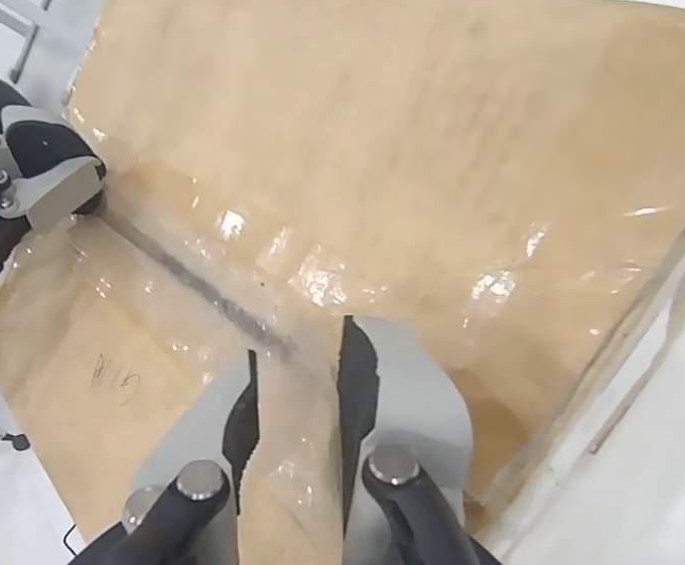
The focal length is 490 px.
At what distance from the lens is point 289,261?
0.557ft

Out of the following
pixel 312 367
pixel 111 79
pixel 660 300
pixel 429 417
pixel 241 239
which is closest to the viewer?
pixel 429 417

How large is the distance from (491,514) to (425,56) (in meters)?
0.132

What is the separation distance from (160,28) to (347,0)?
11.5cm

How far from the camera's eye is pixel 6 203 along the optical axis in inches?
8.41

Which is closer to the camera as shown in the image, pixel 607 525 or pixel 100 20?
pixel 607 525

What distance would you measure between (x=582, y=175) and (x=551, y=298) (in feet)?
0.104

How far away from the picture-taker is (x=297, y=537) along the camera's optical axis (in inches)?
5.27

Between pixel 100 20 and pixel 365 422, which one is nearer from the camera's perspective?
pixel 365 422

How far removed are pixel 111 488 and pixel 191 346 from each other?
65mm

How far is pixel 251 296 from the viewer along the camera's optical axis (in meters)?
0.175

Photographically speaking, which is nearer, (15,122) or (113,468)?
(113,468)

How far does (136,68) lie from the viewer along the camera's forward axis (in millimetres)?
251

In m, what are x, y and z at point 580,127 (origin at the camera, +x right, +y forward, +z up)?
(0.058, 0.128, 0.038)

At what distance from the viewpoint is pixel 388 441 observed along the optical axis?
0.086m

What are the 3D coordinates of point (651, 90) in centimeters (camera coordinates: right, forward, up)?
(7.0, 11.8, 4.4)

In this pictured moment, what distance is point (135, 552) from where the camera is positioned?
0.065 meters

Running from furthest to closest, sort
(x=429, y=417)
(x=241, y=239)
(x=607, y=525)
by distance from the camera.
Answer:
1. (x=607, y=525)
2. (x=241, y=239)
3. (x=429, y=417)

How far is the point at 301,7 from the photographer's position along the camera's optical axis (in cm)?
18.9

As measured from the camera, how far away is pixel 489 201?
14.0cm

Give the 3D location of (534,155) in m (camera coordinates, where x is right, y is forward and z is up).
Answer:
(0.050, 0.135, 0.033)

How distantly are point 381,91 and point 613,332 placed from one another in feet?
0.341
